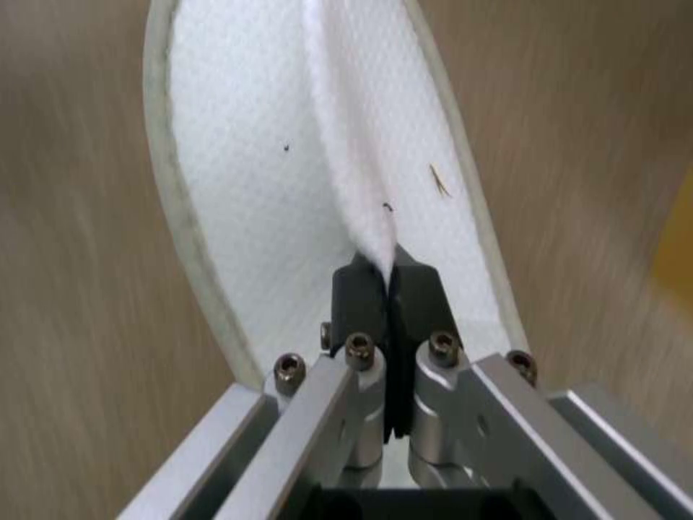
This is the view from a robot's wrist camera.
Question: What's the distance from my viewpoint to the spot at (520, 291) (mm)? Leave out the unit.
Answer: 308

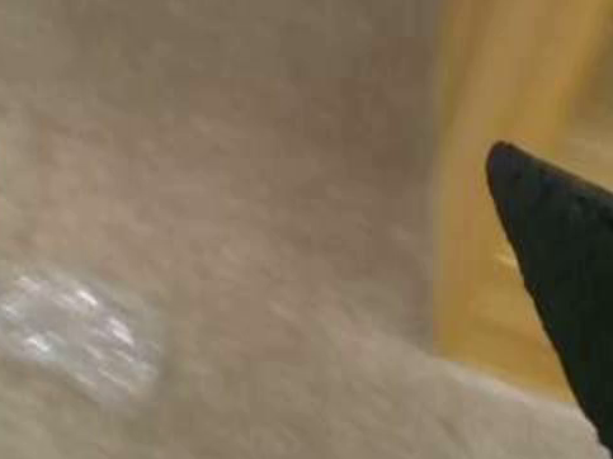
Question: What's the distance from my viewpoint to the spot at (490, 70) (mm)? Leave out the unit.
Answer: 481

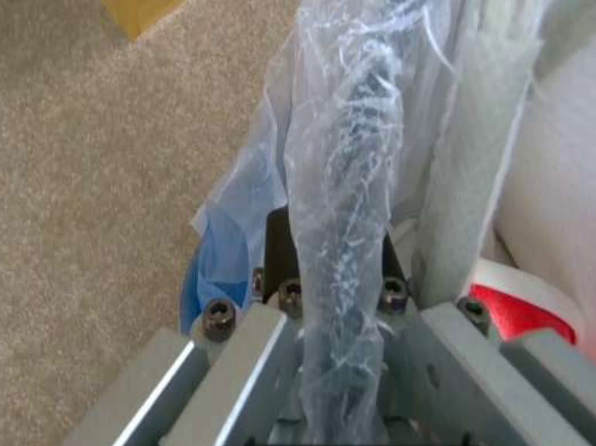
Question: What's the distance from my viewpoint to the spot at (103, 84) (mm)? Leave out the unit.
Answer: 427

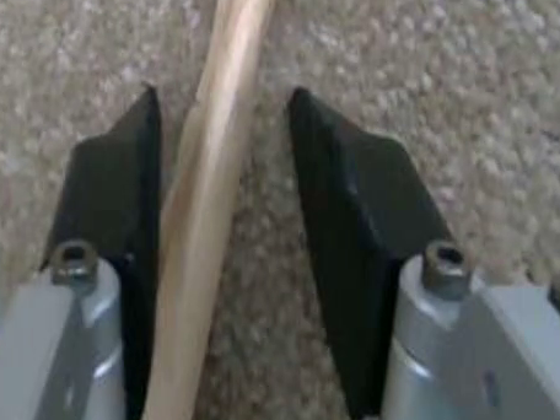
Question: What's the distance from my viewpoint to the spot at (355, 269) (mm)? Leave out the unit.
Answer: 99

